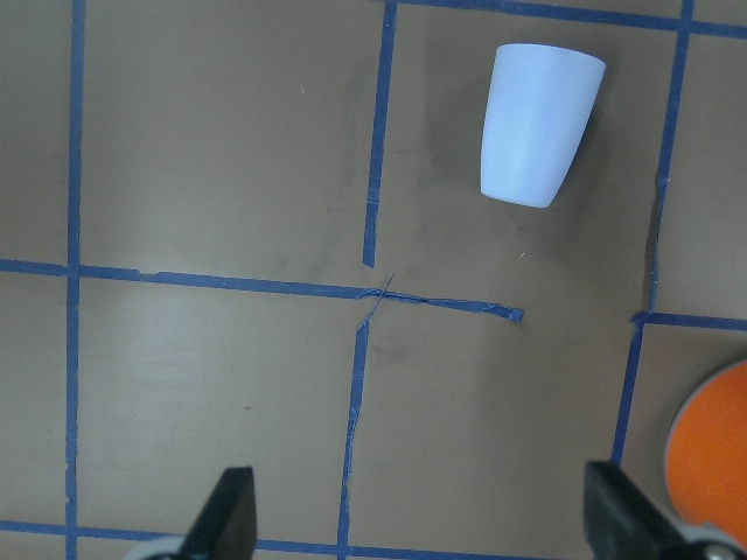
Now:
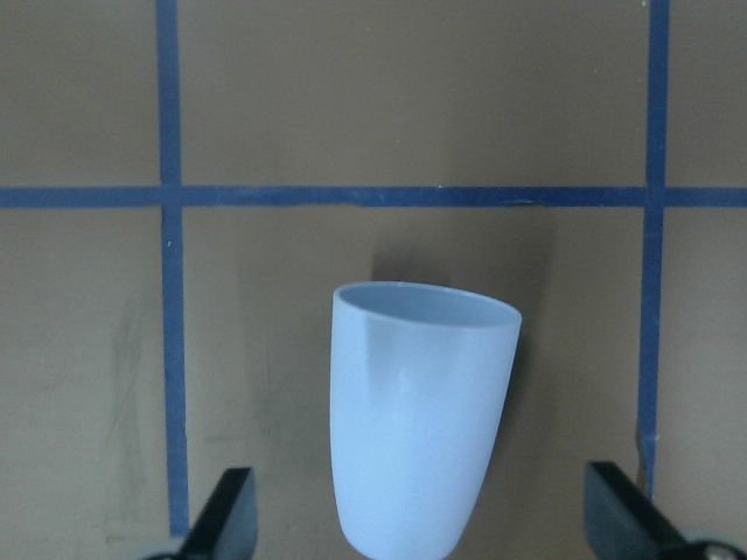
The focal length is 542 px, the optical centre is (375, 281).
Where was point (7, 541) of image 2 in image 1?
[268, 205]
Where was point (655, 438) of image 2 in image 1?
[667, 179]
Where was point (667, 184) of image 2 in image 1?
[693, 19]
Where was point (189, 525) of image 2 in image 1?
[379, 204]
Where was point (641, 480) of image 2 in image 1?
[655, 207]
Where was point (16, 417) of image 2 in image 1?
[283, 126]
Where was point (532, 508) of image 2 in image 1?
[587, 216]
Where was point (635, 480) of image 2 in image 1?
[652, 206]
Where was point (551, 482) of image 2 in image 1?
[600, 201]
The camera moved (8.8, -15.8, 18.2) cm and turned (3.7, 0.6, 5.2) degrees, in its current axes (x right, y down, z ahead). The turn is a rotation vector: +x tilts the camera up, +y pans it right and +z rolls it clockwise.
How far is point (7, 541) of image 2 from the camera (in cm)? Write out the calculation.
Match in image 1: (268, 205)
Lens distortion: small
Without the rotation = (268, 205) rotated by (-3.7, -0.6, -5.2) degrees = (258, 250)
Parallax in y = 250 − 541 = -291 px
Pixels from centre = 250 − 281 = -31 px
Depth = (focal length × move down − pixels from centre × move ahead) ÷ parallax = (542 × (-15.8) − (-31) × 18.2) ÷ (-291) = (-8563.6 − (-564.2)) ÷ (-291) = -7999.4 ÷ (-291) = 27.5 cm
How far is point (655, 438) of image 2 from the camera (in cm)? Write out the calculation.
Match in image 1: (667, 179)
Lens distortion: small
Without the rotation = (667, 179) rotated by (-3.7, -0.6, -5.2) degrees = (648, 190)
Parallax in y = 190 − 438 = -248 px
Pixels from centre = 190 − 281 = -91 px
Depth = (focal length × move down − pixels from centre × move ahead) ÷ parallax = (542 × (-15.8) − (-91) × 18.2) ÷ (-248) = (-8563.6 − (-1656.2)) ÷ (-248) = -6907.4 ÷ (-248) = 27.9 cm
